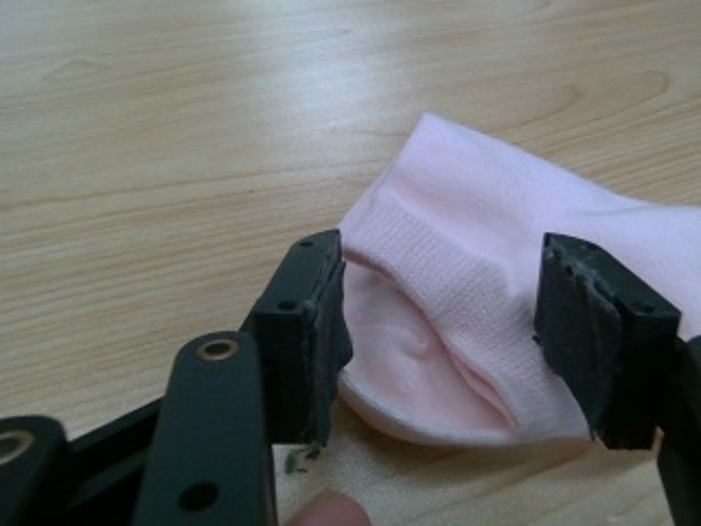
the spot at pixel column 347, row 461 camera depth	10.2 centimeters
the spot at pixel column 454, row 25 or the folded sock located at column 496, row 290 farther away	The spot at pixel column 454, row 25
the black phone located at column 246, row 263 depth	No black phone in this image
